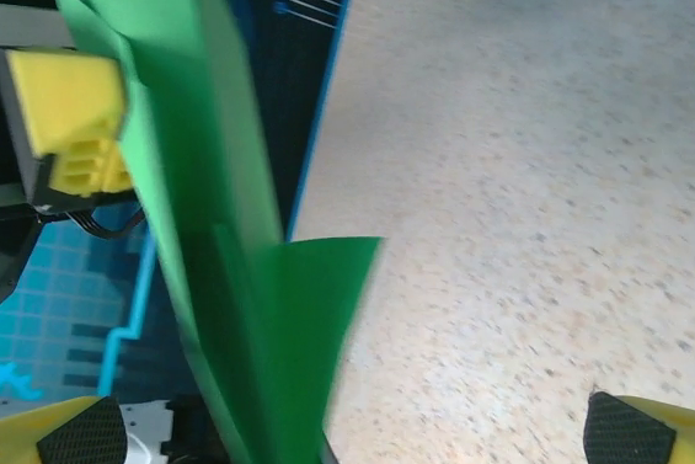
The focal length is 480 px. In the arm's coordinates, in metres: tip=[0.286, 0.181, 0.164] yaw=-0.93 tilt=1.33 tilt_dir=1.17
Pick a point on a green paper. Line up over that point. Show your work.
Green paper: pixel (194, 138)
Spot straight below the gripper: right of the picture
Gap right in the picture ≈ -0.025 m
Gap up in the picture ≈ 0.080 m
Picture right, in the arm's axes = (cos(yaw), sin(yaw)) = (cos(-0.93), sin(-0.93)) = (0.598, -0.802)
Picture up, in the arm's axes = (-sin(yaw), cos(yaw)) = (0.802, 0.598)
Move = gap right * picture right + gap up * picture up = -0.025 * (0.598, -0.802) + 0.080 * (0.802, 0.598) = (0.049, 0.068) m
Goal = tip + move = (0.286, 0.181) + (0.049, 0.068) = (0.335, 0.249) m
Distance to move = sqrt(0.049^2 + 0.068^2) = 0.084 m
Lined up before moving (within 0.02 m)? 0.084 >= 0.02, so no
